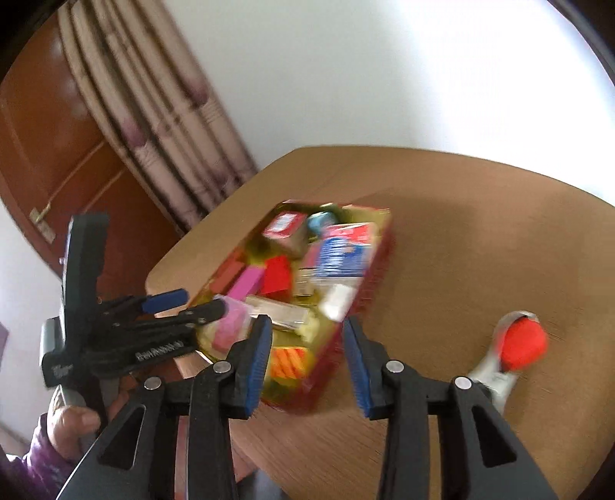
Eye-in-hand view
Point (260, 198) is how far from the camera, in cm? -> 51.8 centimetres
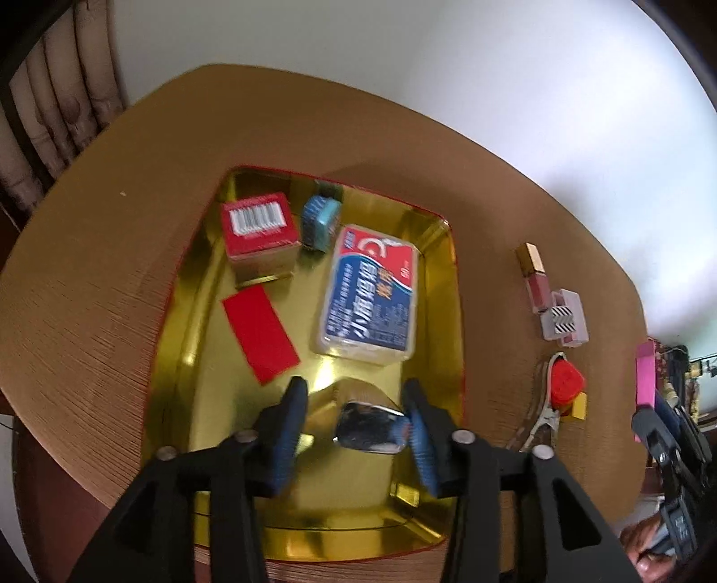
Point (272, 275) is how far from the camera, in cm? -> 19.8 centimetres
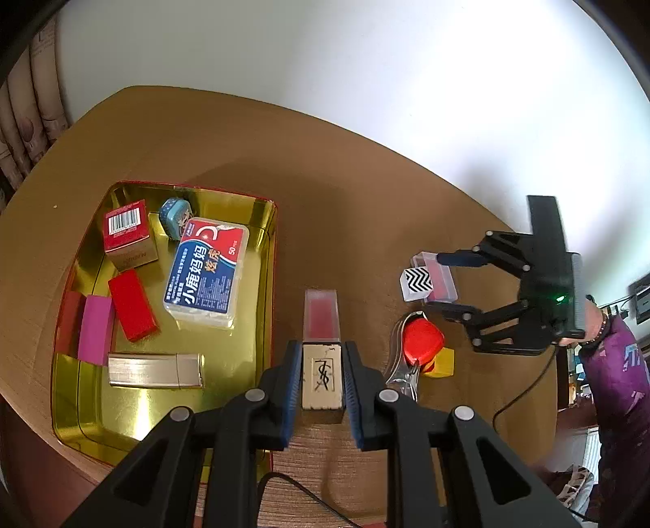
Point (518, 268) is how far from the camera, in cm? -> 19.5 centimetres
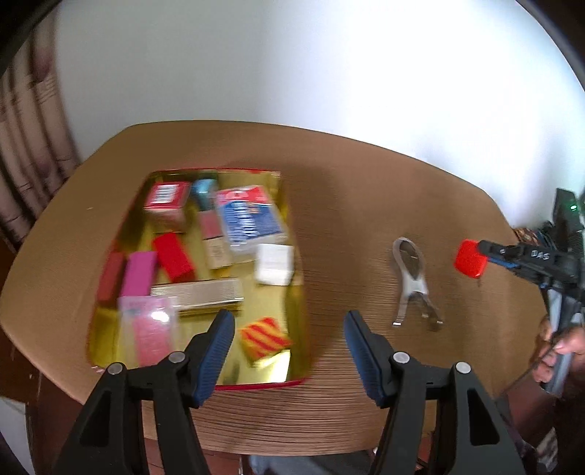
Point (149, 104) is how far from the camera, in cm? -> 45.5 centimetres
